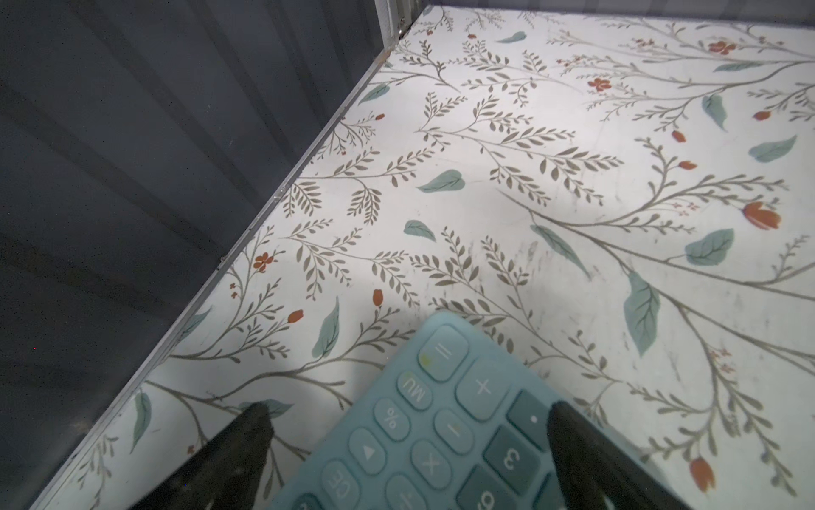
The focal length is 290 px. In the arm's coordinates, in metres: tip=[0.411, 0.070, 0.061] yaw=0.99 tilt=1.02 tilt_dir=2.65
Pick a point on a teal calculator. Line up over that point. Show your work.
Teal calculator: at (445, 366)
Going straight down, the gripper lands at: (417, 420)
Error right in the picture ≈ 0.013 m
Error up in the picture ≈ 0.020 m
Picture right, in the arm's axes = (cos(yaw), sin(yaw)) = (cos(0.99), sin(0.99)) = (0.549, 0.836)
Picture up, in the arm's axes = (-sin(yaw), cos(yaw)) = (-0.836, 0.549)
Move = error right * picture right + error up * picture up = 0.013 * (0.549, 0.836) + 0.020 * (-0.836, 0.549) = (-0.010, 0.022) m
Goal = tip + move = (0.411, 0.070) + (-0.010, 0.022) = (0.401, 0.092) m
Length of the move = sqrt((-0.010)^2 + 0.022^2) = 0.024 m
Lined up before moving (within 0.02 m)? 0.024 >= 0.02, so no
